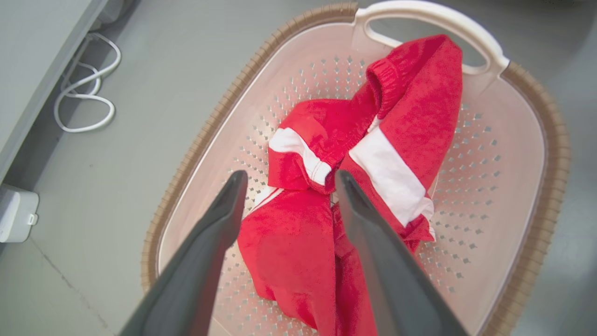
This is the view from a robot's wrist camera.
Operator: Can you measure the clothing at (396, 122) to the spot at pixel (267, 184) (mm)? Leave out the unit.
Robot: 176
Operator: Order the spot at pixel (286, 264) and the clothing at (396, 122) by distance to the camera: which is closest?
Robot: clothing at (396, 122)
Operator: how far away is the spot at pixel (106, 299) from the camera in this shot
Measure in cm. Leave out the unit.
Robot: 34.4
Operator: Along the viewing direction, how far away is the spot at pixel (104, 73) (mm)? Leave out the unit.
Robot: 428
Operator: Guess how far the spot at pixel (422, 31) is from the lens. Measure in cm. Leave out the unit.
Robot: 32.5
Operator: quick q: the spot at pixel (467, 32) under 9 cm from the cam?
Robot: No
